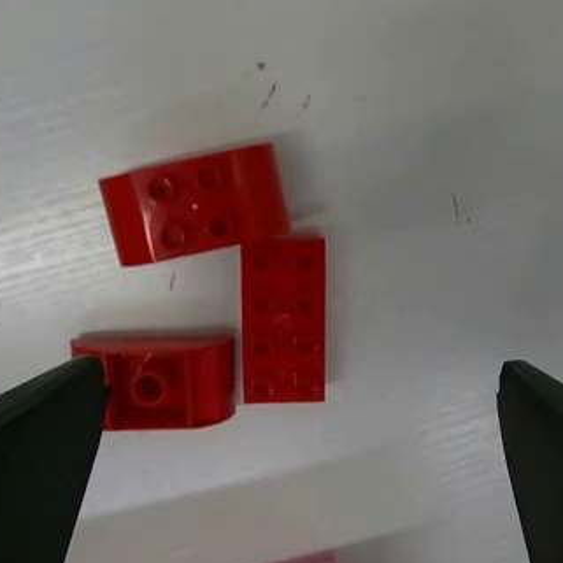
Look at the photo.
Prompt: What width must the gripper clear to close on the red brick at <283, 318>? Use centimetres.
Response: 3.1 cm

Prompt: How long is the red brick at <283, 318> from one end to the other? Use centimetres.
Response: 6.3 cm

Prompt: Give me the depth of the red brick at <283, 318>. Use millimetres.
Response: 256 mm

